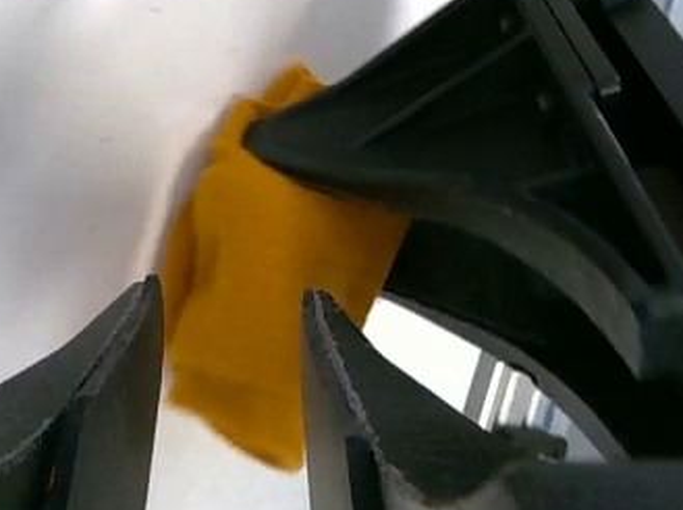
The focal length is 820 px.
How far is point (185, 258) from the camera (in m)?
0.209
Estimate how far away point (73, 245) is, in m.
0.197
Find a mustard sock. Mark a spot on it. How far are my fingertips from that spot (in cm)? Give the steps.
Where the fingertips would meet: pixel (230, 303), depth ≈ 14.9 cm
Mustard sock: pixel (254, 241), depth ≈ 19.5 cm
Forward = object depth − fingertip depth = 19.5 − 14.9 = 4.6 cm
Right of the fingertips ≈ 0.4 cm
Down from the fingertips ≈ -0.9 cm
Straight-line distance = √(forward² + right² + down²) = √(4.6² + 0.4² + (-0.9)²) = 4.7 cm
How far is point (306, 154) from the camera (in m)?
0.200
